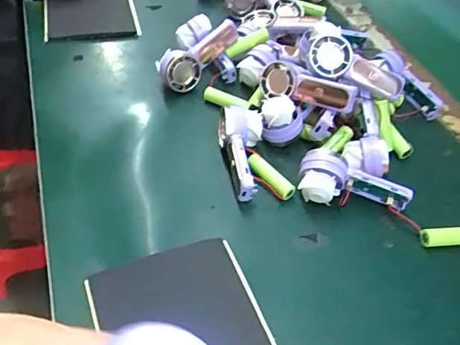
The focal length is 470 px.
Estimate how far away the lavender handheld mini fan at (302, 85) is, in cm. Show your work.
Endpoints: (260, 76), (356, 96)
Real size: about 9.2 cm
Size in pixels = sqrt((356 - 260)^2 + (96 - 76)^2) = 98 px
Depth = focal length * real size / size in pixels = 470 * 9.2 / 98 = 44.1 cm
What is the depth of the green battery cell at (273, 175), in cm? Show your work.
Endpoints: (249, 156), (291, 196)
Real size: about 5.1 cm
Size in pixels = sqrt((291 - 249)^2 + (196 - 156)^2) = 58 px
Depth = focal length * real size / size in pixels = 470 * 5.1 / 58 = 41.3 cm
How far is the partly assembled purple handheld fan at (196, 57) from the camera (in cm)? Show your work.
Endpoints: (230, 19), (167, 86)
Real size: about 9.9 cm
Size in pixels = sqrt((230 - 167)^2 + (86 - 19)^2) = 92 px
Depth = focal length * real size / size in pixels = 470 * 9.9 / 92 = 50.6 cm
